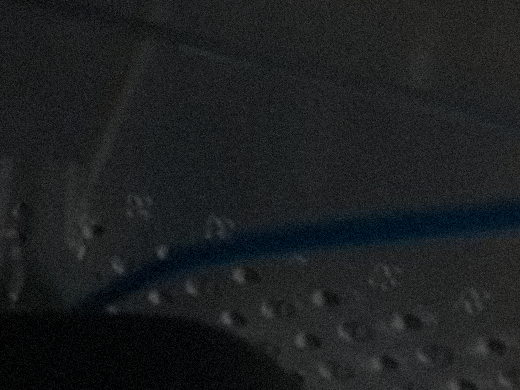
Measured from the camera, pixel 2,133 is 24.0 cm away.
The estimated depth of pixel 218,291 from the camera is 27.0 cm.
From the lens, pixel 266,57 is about 20.7 cm away.
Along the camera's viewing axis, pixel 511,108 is 20.5 cm out.
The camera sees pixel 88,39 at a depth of 21.2 cm.
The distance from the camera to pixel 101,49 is 21.4 cm.
